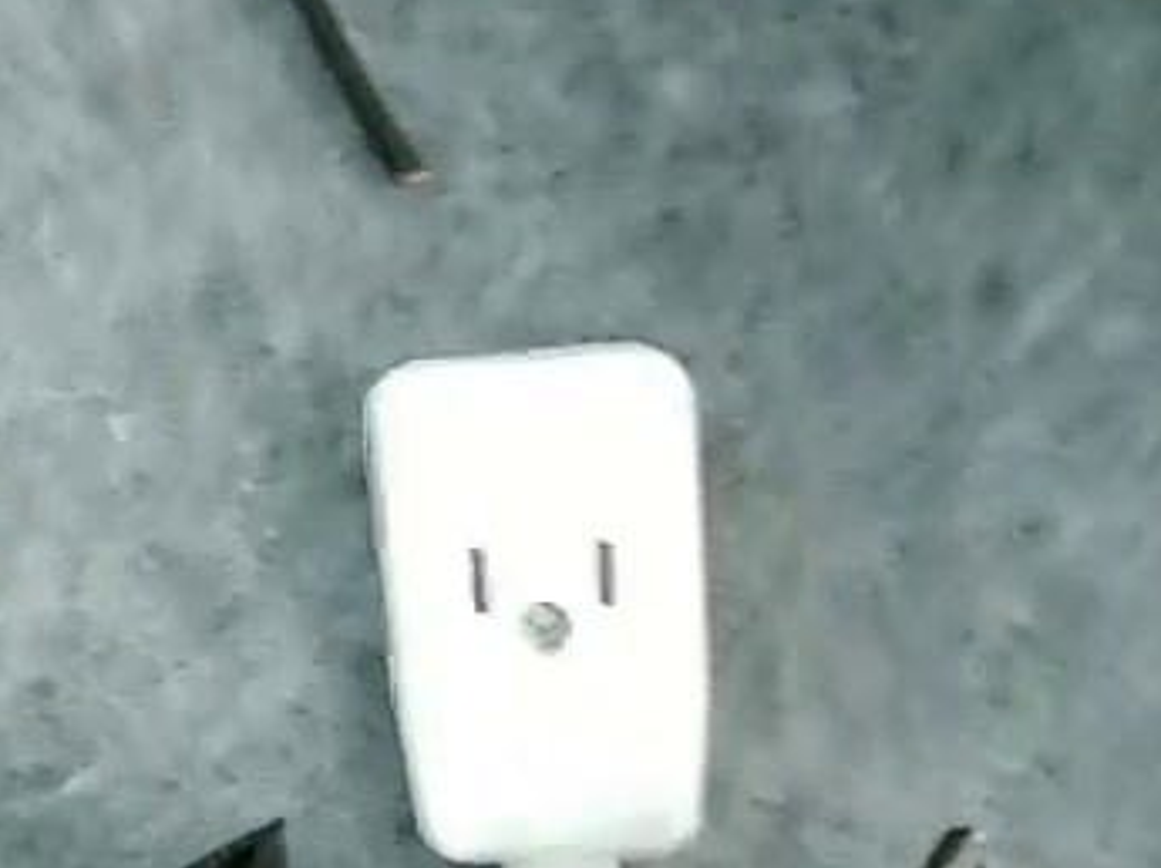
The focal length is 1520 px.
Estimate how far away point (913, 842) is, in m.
0.160
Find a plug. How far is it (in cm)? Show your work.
Position in the image: (536, 479)
Edges: (389, 648), (705, 624)
Apparent size = √((705 − 389)² + (648 − 624)²) = 317 px
Physical size ≈ 3.1 cm
Depth = focal length × physical size ÷ apparent size = 1520 × 3.1 ÷ 317 = 14.9 cm
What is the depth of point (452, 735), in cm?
15.0
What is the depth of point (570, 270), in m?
0.160
